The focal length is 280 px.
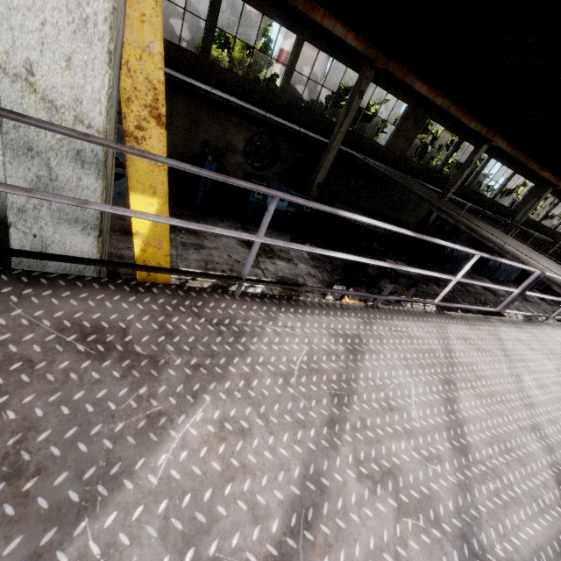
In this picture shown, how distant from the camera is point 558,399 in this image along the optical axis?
7.43ft

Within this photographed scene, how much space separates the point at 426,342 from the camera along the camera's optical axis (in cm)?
215

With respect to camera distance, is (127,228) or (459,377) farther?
(127,228)

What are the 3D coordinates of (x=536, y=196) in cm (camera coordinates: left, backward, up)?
(-2092, -2289, 683)

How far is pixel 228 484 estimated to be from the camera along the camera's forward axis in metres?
0.91

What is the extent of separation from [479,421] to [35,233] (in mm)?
2542

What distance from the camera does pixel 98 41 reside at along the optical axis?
0.96m

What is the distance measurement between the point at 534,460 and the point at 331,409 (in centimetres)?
128

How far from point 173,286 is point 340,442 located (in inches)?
44.4

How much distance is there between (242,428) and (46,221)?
4.06 feet

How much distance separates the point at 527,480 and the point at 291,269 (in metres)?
9.61

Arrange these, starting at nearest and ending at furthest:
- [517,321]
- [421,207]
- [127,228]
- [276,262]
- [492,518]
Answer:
[492,518], [517,321], [127,228], [276,262], [421,207]

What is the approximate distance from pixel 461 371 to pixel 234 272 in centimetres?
780

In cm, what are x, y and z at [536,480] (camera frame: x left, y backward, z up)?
(-134, -146, -104)

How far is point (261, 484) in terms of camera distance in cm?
95

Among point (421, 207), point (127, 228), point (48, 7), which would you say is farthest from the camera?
point (421, 207)

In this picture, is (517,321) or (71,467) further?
(517,321)

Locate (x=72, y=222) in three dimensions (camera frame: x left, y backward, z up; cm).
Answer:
(96, -129, 27)

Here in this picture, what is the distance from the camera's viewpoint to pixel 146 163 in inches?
96.4

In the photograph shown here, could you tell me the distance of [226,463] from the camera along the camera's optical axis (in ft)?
3.15

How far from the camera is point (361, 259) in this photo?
6.03 feet

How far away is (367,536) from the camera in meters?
0.95
